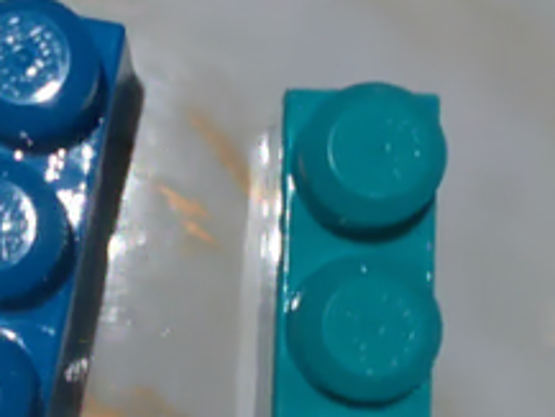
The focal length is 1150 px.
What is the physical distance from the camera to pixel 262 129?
0.895 feet

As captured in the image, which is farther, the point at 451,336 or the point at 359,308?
the point at 451,336

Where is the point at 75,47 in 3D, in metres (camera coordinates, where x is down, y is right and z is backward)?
(-0.030, -0.038, -0.216)

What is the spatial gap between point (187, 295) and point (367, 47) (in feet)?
0.23

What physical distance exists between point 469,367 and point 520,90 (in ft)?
0.21

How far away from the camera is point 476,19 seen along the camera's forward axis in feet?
0.92

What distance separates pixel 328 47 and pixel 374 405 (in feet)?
0.30

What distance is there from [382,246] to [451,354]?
0.05m

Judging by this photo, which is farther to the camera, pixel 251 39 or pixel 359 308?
pixel 251 39

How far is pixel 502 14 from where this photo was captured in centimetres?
28.1

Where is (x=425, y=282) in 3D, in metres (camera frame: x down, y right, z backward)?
(0.014, 0.027, -0.219)

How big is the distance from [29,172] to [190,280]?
6.2cm

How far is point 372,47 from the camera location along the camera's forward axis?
10.92 inches

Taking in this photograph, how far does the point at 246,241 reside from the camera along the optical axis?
0.27 meters

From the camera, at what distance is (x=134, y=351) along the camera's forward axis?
0.26 meters

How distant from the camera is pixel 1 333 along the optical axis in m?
0.22

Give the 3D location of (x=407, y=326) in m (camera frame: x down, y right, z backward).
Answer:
(0.021, 0.023, -0.213)

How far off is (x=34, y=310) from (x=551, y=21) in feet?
0.46

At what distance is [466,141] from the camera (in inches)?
10.89

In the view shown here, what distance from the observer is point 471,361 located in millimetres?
270
